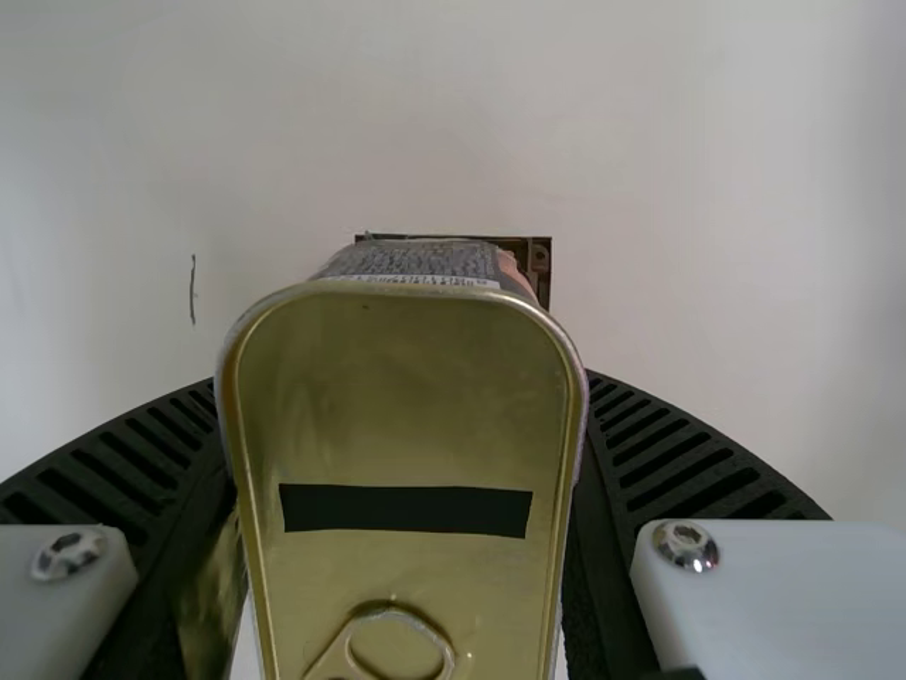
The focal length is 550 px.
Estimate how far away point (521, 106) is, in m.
0.149
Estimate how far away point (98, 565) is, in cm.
6.3
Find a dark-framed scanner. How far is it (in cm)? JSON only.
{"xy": [541, 255], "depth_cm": 16.0}
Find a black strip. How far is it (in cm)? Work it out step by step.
Pixel: (404, 510)
Opposite edges: (281, 506), (528, 513)
Size in the image = sqrt((528 - 281)^2 + (513 - 506)^2) = 247 px
Real size ≈ 4.2 cm
Distance from the camera = focal length * real size / size in the image = 550 * 4.2 / 247 = 9.4 cm
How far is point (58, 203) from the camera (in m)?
0.177
